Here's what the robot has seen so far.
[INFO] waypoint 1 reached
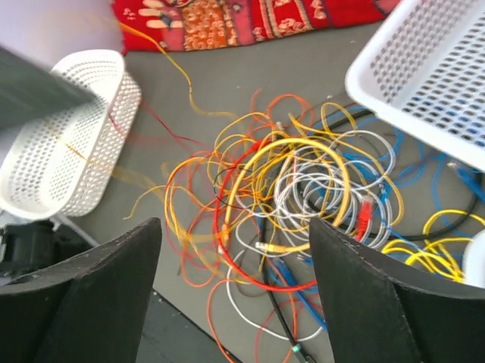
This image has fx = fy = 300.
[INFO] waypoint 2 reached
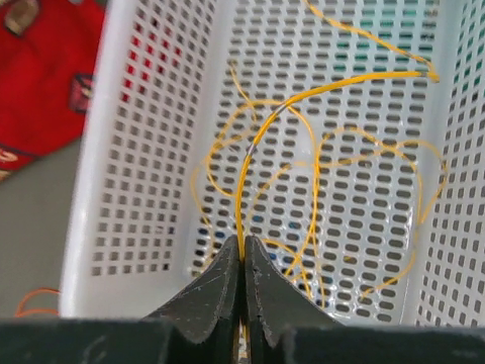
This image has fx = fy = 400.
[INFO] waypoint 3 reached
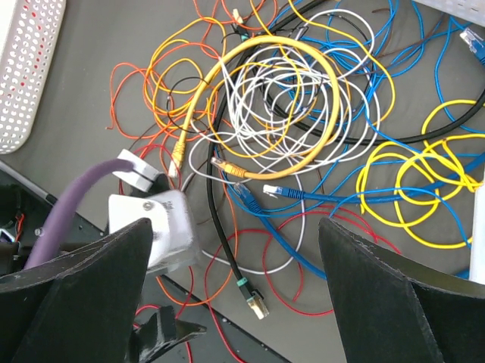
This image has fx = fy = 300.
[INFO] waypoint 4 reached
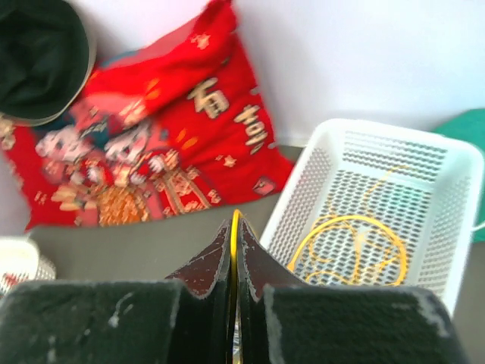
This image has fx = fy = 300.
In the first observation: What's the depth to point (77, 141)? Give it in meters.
Approximately 0.67 m.
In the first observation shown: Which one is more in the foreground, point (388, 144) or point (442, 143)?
Point (442, 143) is closer to the camera.
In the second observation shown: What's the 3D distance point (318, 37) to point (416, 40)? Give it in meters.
My estimate is 0.08 m.
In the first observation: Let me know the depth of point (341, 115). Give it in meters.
That's 0.45 m.
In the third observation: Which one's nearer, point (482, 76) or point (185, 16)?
Point (482, 76) is closer.
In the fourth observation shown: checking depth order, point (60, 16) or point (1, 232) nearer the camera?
Should be point (60, 16).
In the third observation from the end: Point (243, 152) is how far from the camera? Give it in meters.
It's 0.34 m away.
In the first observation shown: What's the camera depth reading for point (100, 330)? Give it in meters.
It's roughly 0.08 m from the lens.
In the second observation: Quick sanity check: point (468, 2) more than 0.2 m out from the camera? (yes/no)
Yes
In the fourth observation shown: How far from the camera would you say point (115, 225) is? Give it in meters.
Roughly 0.68 m from the viewpoint.
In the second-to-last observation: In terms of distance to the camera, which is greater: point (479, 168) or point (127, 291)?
Point (479, 168) is more distant.
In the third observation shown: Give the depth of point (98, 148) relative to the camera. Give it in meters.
Depth: 0.42 m.
